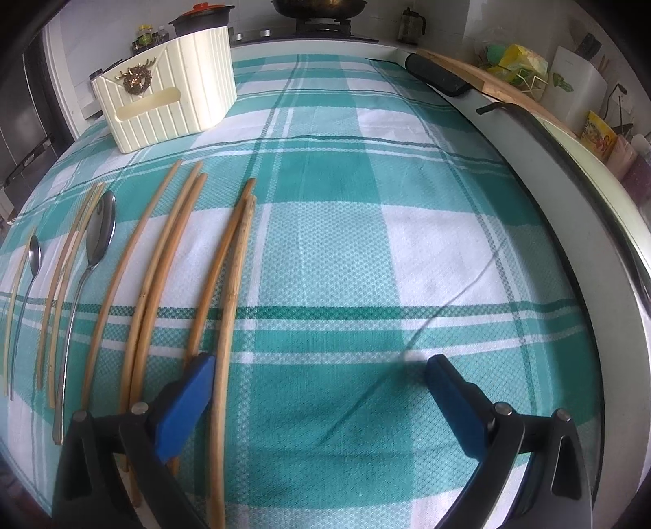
**Question:** Pixel column 394, row 422 or pixel column 411, row 337, which one's closer?
**Answer:** Pixel column 394, row 422.

**Question:** Quick one: how much further out is pixel column 200, row 311 than pixel column 194, row 398 in centimetres?
**Answer:** Roughly 3.9 cm.

**Question:** Pixel column 356, row 164: how much farther than pixel column 191, row 397 in centimetres?
**Answer:** Roughly 10.6 cm.

**Question:** I want to know how far pixel column 463, row 468 is from the camera. Give it in centimetres.
**Answer:** Roughly 8.1 cm.

**Question:** Give an estimate of the distance between pixel column 194, row 398 and pixel column 191, row 397. Give it in centimetres.
**Answer:** Roughly 0.2 cm.

